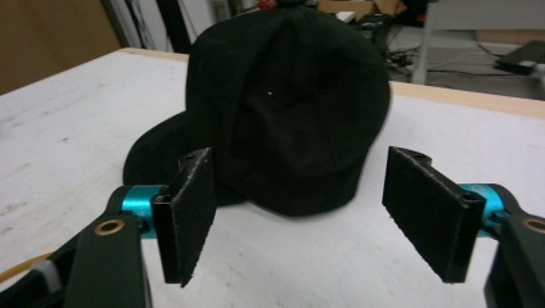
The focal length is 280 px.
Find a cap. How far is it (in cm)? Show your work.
Position in the image: (288, 87)
Edges: (186, 82), (366, 153)
Size in the image = √((366 − 186)² + (153 − 82)²) = 193 px
Real size ≈ 14.1 cm
Depth = focal length × real size ÷ size in the image = 280 × 14.1 ÷ 193 = 20.5 cm
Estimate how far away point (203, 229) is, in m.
0.09
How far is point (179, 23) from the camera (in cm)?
134.5
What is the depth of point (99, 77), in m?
0.52
